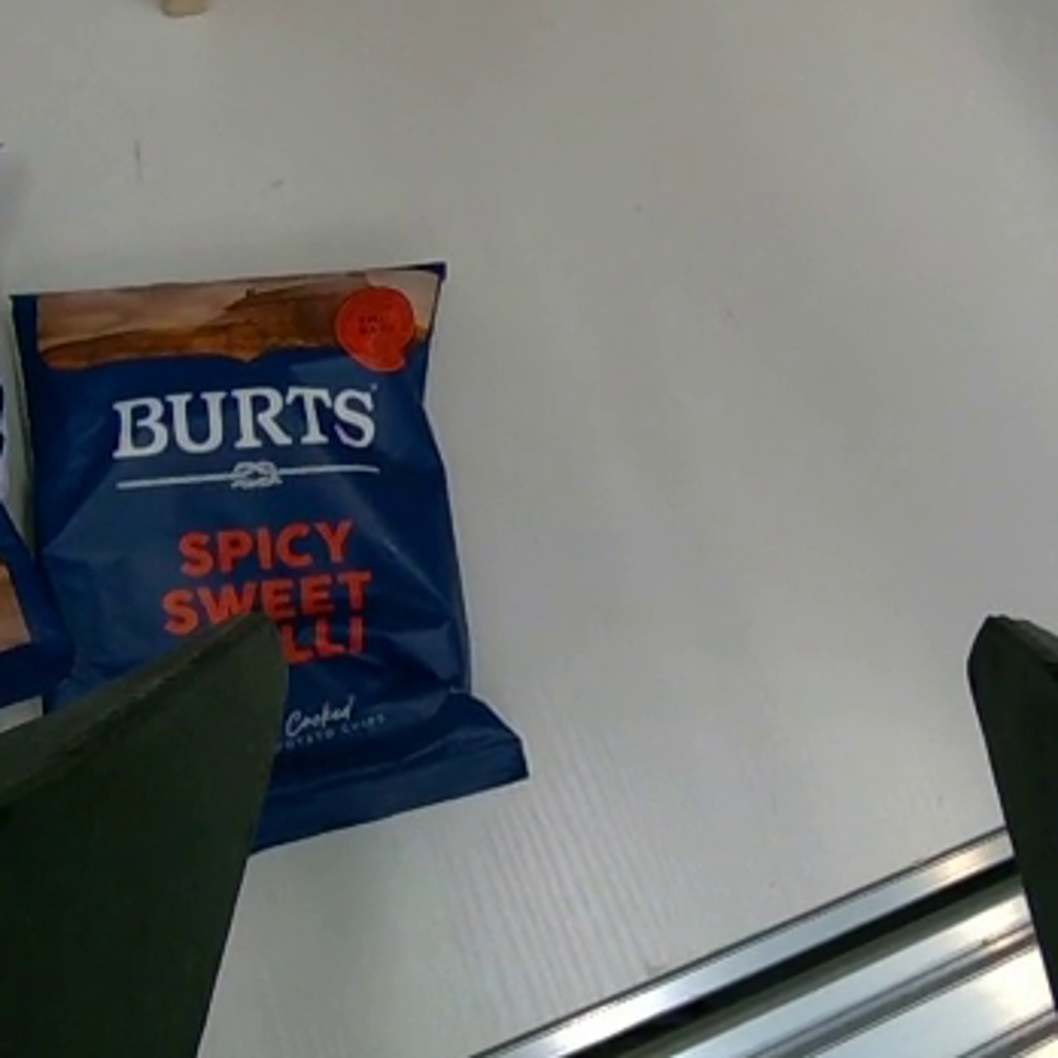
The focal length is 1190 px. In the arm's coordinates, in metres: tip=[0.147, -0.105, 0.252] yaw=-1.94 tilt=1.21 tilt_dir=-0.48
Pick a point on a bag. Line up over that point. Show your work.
Bag: at (232, 430)
Spot straight below the gripper: (429, 788)
Offset right in the image ≈ -0.068 m
Offset up in the image ≈ 0.101 m
Image right, in the arm's axes = (cos(yaw), sin(yaw)) = (cos(-1.94), sin(-1.94)) = (-0.361, -0.933)
Image up, in the arm's axes = (-sin(yaw), cos(yaw)) = (0.933, -0.361)
Move = offset right × image right + offset up × image up = -0.068 × (-0.361, -0.933) + 0.101 × (0.933, -0.361) = (0.119, 0.027) m
Goal = tip + move = (0.147, -0.105) + (0.119, 0.027) = (0.266, -0.078) m
Distance to move = √(0.119² + 0.027²) = 0.122 m
Already lined up (within 0.02 m)? 0.122 ≥ 0.02, so no
